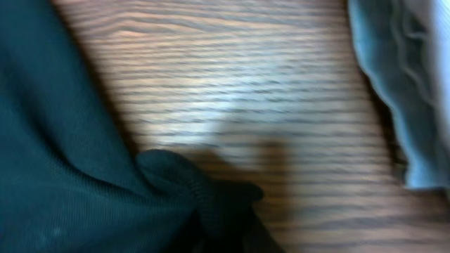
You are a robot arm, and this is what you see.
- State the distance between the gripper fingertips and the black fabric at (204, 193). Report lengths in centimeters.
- 1.2 cm
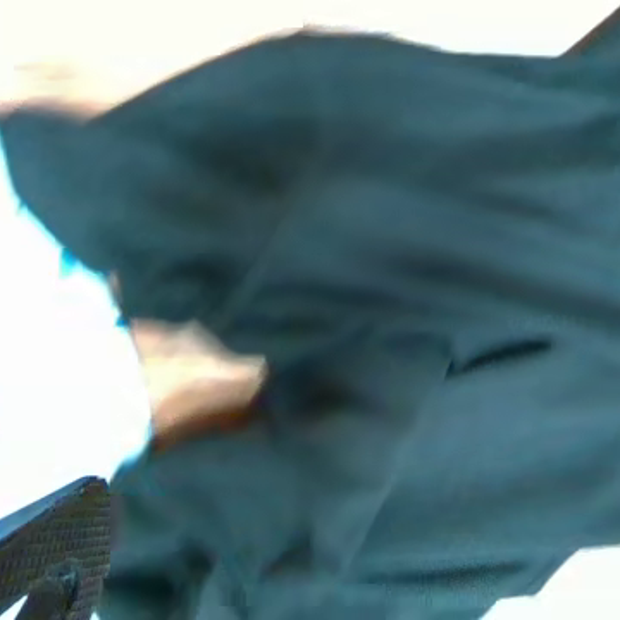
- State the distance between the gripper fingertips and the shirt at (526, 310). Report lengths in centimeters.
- 22.2 cm
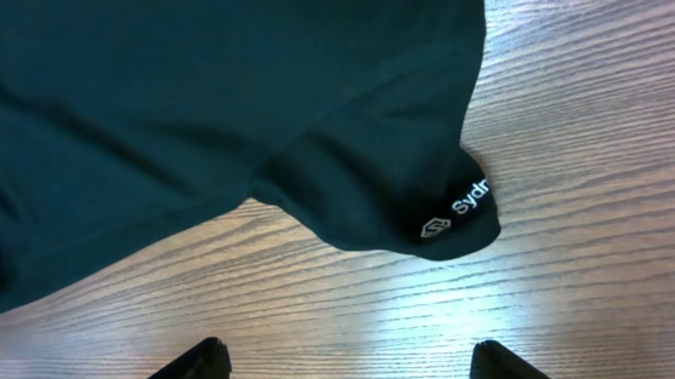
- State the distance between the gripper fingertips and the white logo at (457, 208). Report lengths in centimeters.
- 16.0 cm
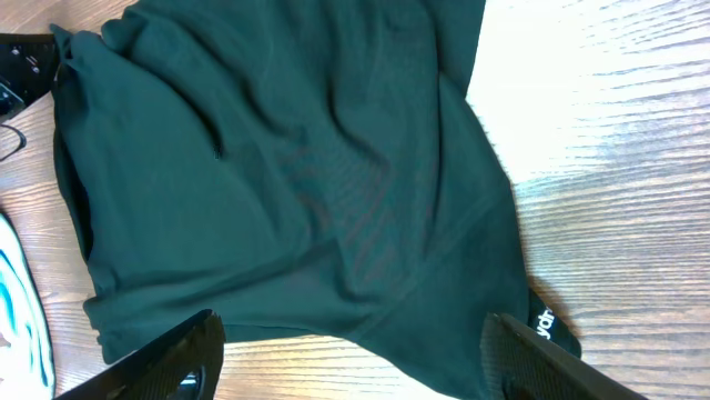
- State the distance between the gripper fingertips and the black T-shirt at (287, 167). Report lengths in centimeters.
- 24.4 cm
